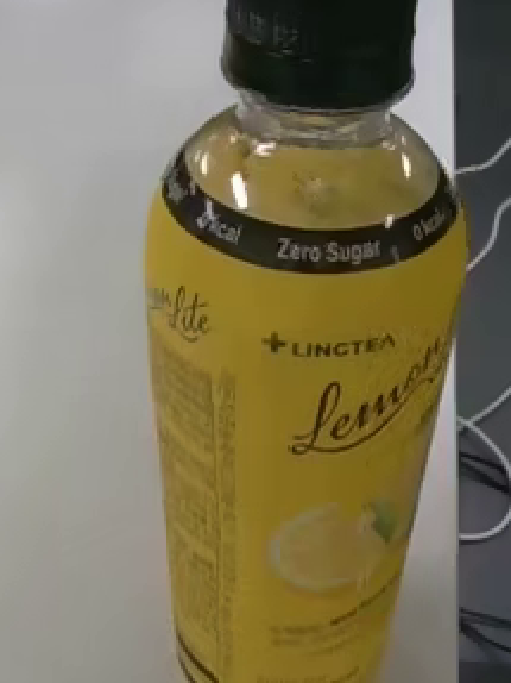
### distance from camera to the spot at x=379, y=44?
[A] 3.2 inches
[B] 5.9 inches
[B] 5.9 inches

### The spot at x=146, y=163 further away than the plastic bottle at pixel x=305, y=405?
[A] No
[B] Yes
[B] Yes

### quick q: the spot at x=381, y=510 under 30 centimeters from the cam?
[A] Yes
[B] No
[A] Yes

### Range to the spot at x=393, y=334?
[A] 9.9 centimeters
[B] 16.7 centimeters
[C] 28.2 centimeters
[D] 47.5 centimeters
[B] 16.7 centimeters

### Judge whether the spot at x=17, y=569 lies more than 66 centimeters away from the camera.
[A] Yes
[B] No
[B] No

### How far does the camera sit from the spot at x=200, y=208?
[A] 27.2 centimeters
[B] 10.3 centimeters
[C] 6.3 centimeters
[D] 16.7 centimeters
[D] 16.7 centimeters

